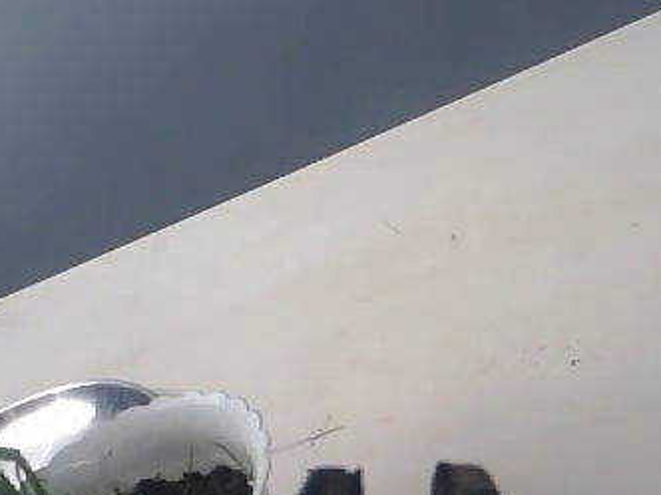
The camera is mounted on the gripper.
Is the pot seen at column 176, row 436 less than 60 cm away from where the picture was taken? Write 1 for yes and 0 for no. 1
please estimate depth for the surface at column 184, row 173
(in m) 1.052
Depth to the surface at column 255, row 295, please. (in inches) 23.1
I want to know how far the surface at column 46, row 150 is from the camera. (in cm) 104.5
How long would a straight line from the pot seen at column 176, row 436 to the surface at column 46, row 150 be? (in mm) 743
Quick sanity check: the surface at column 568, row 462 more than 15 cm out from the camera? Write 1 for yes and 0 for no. 1
